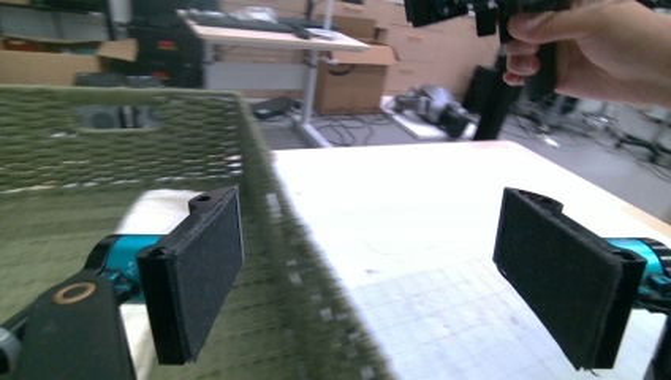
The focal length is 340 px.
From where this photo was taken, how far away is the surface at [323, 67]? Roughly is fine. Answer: Somewhere near 2.47 m.
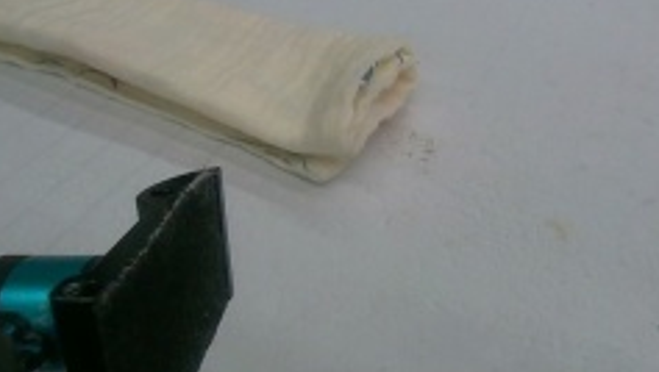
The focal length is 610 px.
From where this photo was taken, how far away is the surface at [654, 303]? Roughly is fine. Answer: Somewhere near 0.17 m.
